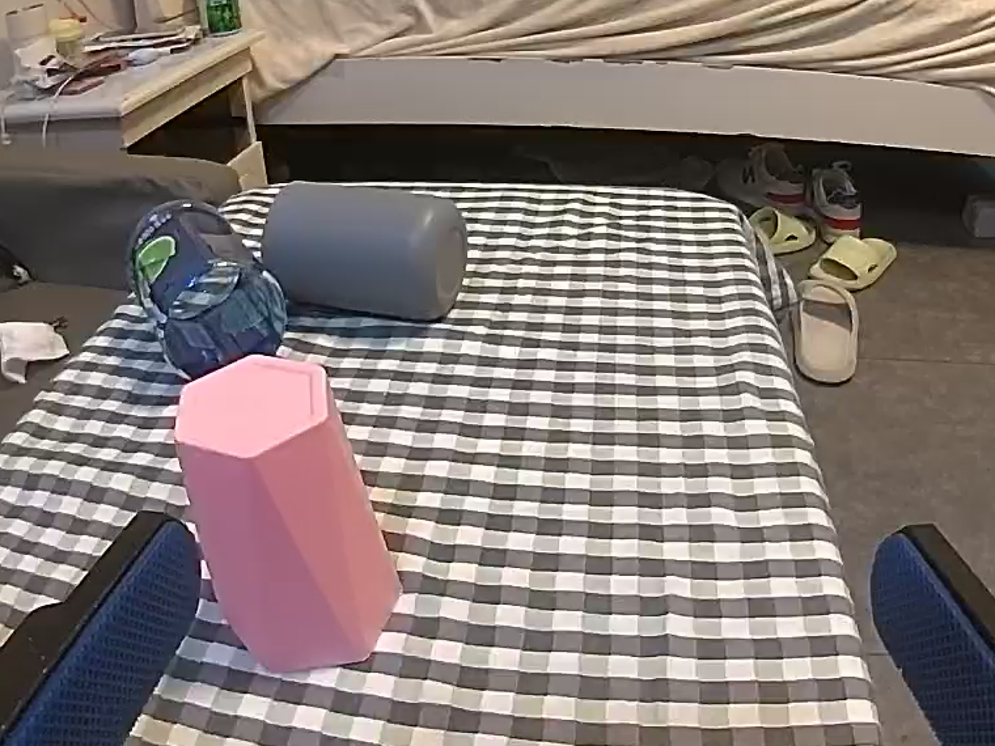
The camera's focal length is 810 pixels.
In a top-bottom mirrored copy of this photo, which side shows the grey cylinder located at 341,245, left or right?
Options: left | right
left
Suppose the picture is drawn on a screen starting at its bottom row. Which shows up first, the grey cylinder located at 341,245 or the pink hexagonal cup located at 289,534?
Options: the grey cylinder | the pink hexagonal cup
the pink hexagonal cup
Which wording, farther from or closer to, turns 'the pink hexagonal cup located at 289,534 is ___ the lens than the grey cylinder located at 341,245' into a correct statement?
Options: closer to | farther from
closer to
